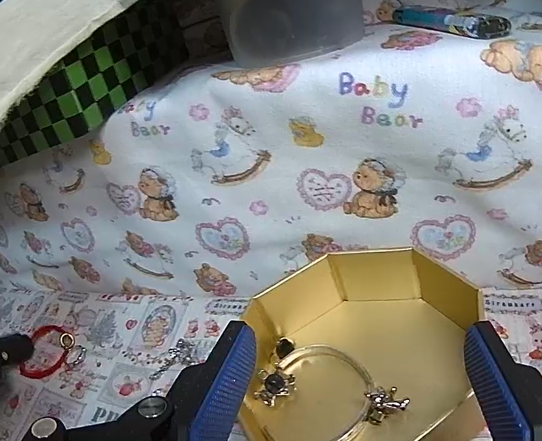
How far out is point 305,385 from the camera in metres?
0.194

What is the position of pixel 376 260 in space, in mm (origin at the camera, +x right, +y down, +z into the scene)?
(57, 22, 210)

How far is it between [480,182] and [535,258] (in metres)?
0.068

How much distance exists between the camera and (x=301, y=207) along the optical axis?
0.218m

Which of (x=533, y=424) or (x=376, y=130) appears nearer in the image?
(x=533, y=424)

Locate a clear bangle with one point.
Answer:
(326, 400)

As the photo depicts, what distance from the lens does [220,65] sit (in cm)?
21.4

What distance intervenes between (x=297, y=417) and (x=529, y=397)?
0.135 meters

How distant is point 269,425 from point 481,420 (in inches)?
3.98

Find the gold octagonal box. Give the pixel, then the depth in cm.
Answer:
[361,358], 19.7 cm

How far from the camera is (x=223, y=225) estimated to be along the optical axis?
0.784 feet

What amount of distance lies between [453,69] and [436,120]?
24 mm

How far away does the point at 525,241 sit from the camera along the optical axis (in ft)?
0.609

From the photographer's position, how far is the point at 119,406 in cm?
22.1

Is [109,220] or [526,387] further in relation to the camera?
[109,220]

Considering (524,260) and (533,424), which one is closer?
(533,424)

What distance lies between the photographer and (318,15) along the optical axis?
0.581 feet

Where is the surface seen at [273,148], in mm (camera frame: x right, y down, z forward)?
(1, -36, 202)

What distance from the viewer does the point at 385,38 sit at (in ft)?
0.586
